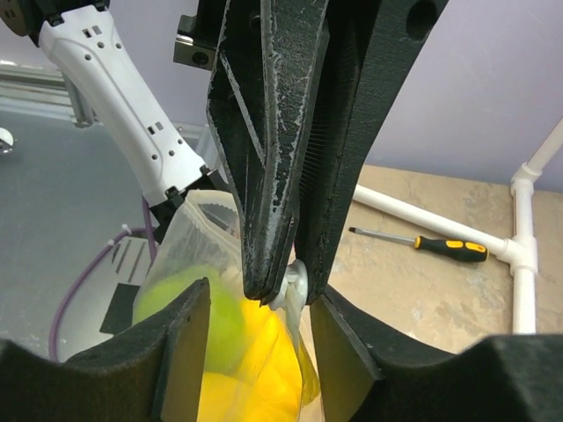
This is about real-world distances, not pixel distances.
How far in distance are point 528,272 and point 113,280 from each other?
0.563 metres

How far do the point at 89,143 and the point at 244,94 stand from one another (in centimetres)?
61.1

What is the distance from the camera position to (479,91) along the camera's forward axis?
61.9 cm

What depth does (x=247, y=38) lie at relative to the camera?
121mm

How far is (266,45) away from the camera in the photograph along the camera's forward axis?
9.1cm

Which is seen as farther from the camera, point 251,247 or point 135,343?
point 251,247

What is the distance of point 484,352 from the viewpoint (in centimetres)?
3.5

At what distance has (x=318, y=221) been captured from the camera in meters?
0.104

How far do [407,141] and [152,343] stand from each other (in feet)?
2.249

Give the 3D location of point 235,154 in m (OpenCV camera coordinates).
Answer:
(-0.016, -0.020, 0.132)

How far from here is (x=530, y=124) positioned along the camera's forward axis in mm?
652

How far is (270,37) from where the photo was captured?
90 millimetres

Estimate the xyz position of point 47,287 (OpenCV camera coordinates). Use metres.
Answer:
(-0.290, 0.095, 0.456)

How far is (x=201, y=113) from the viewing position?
69.3 cm

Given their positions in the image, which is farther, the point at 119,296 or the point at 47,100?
the point at 47,100

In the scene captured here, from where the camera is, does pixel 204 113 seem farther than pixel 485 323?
Yes

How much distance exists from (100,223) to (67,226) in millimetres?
45
